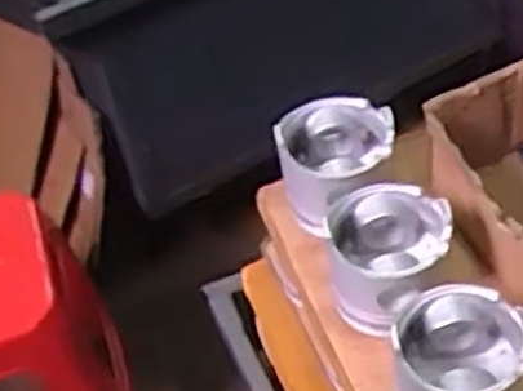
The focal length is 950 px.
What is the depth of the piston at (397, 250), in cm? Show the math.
Opposite edges: (383, 182), (383, 337)
True size ≈ 11.9 cm
Size in pixels = 337 - 182 = 155 px
Depth = focal length × true size / size in pixels = 950 × 11.9 / 155 = 72.9 cm
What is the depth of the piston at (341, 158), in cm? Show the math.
Opposite edges: (324, 97), (324, 237)
True size ≈ 11.6 cm
Size in pixels = 237 - 97 = 140 px
Depth = focal length × true size / size in pixels = 950 × 11.6 / 140 = 78.7 cm
